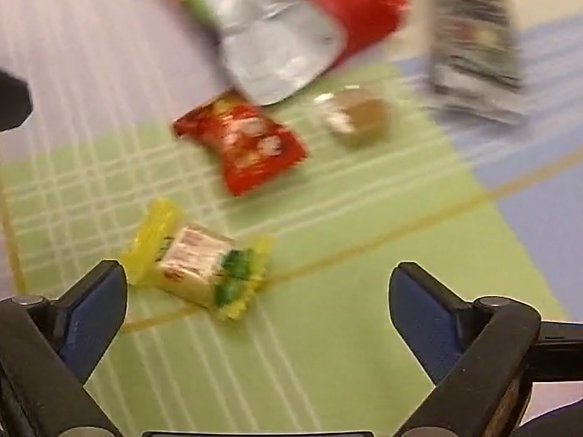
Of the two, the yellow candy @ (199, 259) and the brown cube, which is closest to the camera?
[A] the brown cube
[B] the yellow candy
[B] the yellow candy
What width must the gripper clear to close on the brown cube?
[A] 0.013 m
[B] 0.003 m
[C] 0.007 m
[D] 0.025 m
[D] 0.025 m
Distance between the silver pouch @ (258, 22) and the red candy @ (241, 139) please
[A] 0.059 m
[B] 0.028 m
[A] 0.059 m
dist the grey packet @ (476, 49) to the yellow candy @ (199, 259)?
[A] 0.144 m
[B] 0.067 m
[A] 0.144 m
